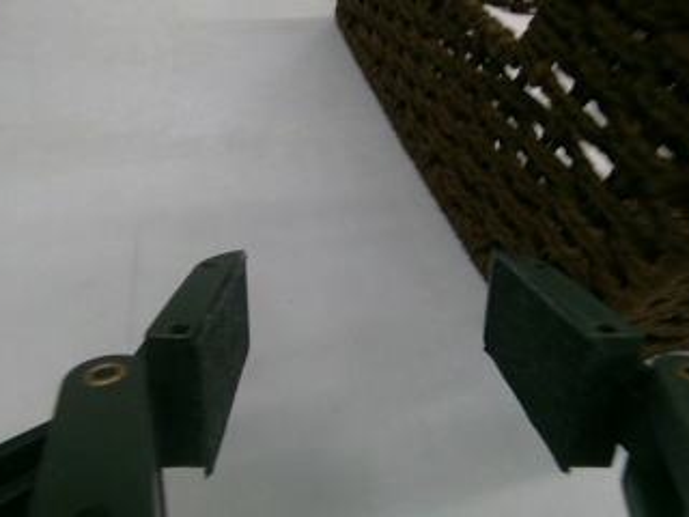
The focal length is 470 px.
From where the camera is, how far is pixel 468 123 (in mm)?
196

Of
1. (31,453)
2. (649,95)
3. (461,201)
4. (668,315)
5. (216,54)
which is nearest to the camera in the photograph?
(31,453)

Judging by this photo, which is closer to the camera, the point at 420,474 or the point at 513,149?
the point at 420,474

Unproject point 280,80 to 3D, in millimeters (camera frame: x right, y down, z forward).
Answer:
(-36, -100, 260)

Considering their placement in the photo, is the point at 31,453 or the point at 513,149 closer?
the point at 31,453

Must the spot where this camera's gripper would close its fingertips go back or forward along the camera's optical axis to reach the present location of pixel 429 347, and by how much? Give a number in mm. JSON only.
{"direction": "forward", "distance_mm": 64}

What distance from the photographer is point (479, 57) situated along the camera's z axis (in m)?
0.187

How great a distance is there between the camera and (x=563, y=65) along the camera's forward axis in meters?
0.156

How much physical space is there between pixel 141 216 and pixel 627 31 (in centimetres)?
17.9

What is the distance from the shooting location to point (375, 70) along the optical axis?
0.849 feet

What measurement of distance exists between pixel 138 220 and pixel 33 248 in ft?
0.130

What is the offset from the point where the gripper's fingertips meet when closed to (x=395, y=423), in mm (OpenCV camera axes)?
(13, 53, 45)

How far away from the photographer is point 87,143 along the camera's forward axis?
208mm

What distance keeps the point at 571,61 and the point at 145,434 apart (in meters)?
0.161

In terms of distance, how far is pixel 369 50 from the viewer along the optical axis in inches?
10.40

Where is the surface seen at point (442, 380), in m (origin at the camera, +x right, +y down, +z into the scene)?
(0.035, 0.043, 0.169)

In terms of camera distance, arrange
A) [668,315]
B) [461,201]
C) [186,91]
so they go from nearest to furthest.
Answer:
[668,315]
[461,201]
[186,91]

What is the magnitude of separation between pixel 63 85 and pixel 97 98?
2.1 cm

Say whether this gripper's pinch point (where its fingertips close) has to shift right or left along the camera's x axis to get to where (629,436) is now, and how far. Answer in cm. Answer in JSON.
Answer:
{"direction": "right", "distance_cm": 3.7}

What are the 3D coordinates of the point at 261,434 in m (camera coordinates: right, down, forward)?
(-0.027, 0.056, 0.147)

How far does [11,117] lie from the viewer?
0.690ft

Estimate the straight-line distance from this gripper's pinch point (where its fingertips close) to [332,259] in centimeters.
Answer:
8.1

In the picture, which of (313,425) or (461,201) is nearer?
(313,425)

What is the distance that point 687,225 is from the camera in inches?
5.00

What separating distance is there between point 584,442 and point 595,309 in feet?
0.069

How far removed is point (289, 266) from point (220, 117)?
0.097m

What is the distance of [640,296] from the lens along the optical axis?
14.0 cm
